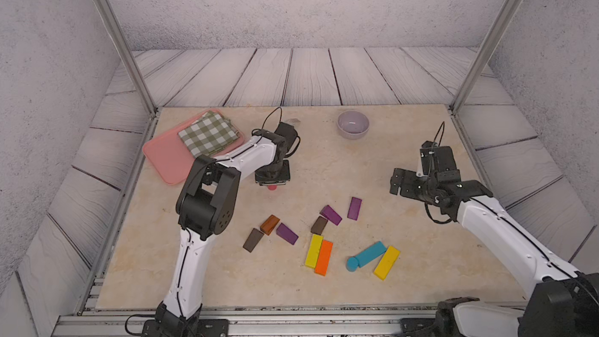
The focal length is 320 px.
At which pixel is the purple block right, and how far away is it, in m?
(353, 212), 0.949 m
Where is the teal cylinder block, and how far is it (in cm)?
(374, 252), 87.8 cm
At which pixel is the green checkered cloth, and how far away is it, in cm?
(211, 130), 115.7 cm
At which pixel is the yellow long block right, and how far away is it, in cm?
(386, 263), 85.1 cm
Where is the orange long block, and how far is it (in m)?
(326, 248), 0.885 m
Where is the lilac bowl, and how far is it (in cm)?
(352, 125), 113.9 cm
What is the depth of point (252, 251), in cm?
88.6
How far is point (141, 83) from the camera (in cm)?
115.8
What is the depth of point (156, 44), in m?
1.07
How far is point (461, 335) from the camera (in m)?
0.63
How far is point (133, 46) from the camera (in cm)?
106.7
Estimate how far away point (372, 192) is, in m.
0.99
